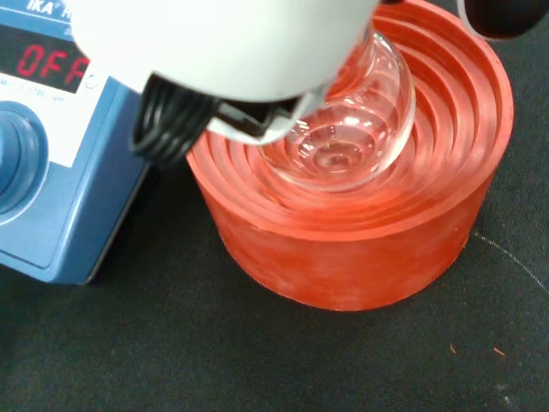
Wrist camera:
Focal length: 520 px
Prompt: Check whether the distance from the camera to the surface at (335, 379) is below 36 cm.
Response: Yep

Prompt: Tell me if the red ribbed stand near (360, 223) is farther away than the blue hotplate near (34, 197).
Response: Nope

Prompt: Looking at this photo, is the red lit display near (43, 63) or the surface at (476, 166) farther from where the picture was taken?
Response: The red lit display near (43, 63)

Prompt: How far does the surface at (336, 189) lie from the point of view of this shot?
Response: ~15.5 cm

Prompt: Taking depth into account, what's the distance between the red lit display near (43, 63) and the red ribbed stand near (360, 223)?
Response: ~11.7 cm

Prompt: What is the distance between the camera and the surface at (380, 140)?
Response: ~15.3 cm

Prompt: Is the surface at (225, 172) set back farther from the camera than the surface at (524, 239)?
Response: Nope

